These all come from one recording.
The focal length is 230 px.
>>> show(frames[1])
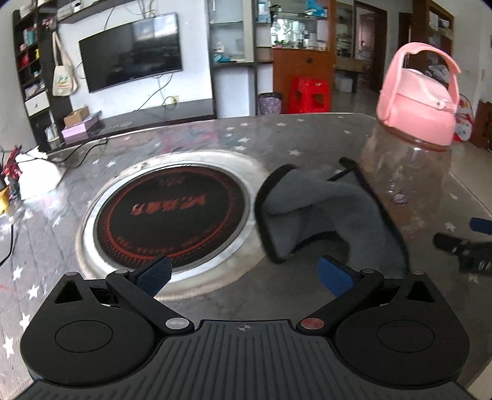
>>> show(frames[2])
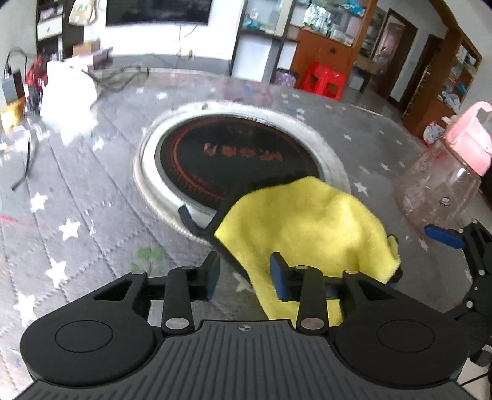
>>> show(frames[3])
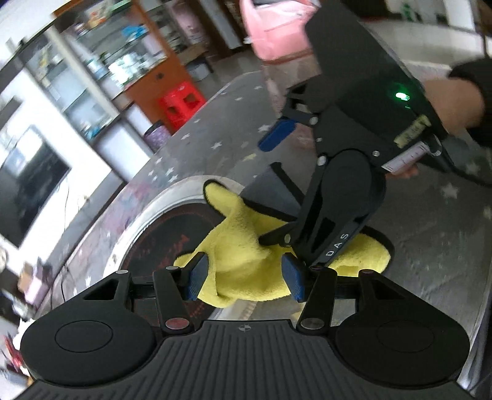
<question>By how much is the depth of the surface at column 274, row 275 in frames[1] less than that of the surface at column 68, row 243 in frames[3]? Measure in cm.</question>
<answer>134.0 cm</answer>
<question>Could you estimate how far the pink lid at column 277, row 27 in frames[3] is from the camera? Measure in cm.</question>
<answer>19.3 cm</answer>
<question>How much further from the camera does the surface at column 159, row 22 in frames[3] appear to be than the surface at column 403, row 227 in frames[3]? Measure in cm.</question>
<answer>301.9 cm</answer>
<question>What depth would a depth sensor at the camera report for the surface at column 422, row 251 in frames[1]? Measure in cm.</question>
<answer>22.8 cm</answer>
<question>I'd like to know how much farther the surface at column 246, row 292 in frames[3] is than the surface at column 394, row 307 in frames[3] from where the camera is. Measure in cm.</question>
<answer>11.7 cm</answer>
